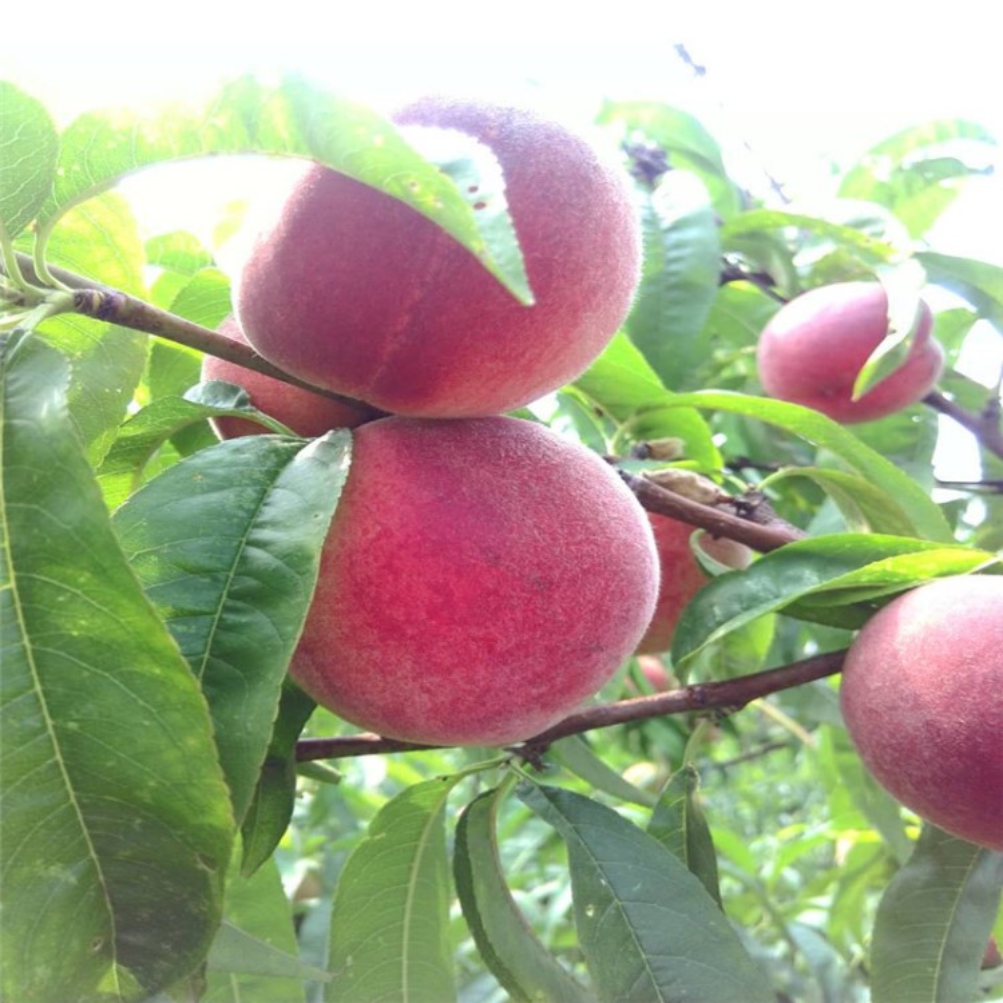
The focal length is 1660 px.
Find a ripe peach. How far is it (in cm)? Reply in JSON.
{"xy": [435, 292], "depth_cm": 29.2}
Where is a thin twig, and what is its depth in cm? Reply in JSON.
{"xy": [609, 712], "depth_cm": 37.0}
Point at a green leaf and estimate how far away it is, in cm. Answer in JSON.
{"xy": [306, 138], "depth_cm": 26.4}
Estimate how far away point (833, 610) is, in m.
0.366
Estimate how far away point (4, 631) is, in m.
0.253
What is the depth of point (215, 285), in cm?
36.8
